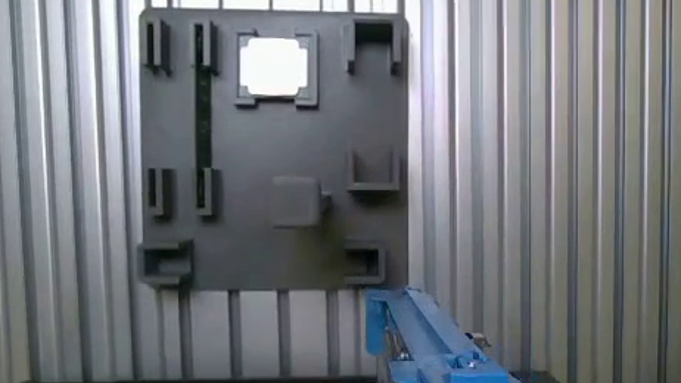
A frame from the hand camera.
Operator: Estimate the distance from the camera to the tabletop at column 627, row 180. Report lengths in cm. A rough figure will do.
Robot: 48 centimeters
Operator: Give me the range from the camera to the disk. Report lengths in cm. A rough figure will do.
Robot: 13 centimeters
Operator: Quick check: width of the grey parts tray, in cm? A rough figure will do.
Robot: 20 centimeters
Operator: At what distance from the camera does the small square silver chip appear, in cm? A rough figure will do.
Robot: 44 centimeters
